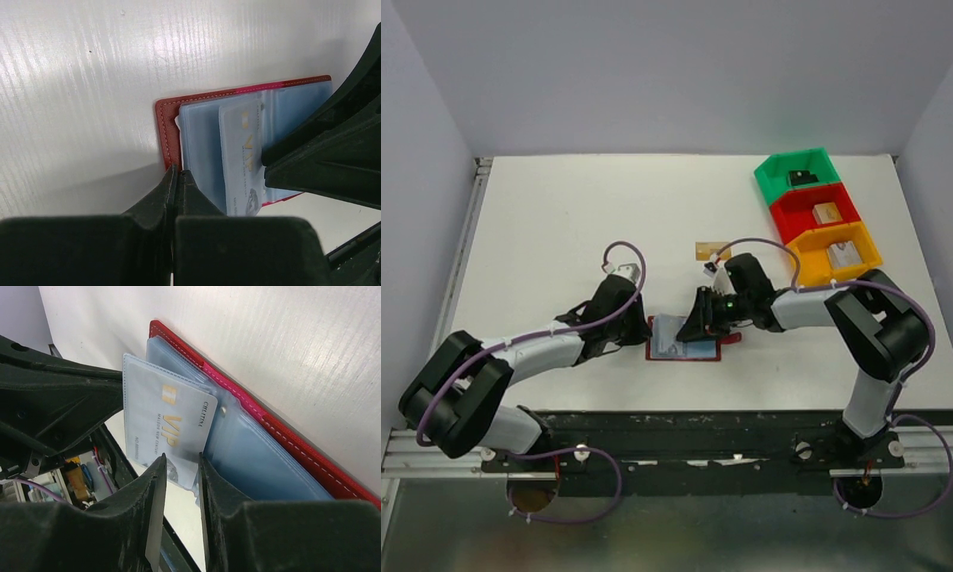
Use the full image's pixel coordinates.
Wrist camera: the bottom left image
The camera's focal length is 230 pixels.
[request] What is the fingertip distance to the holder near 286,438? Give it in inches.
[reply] I estimate 2.9 in.
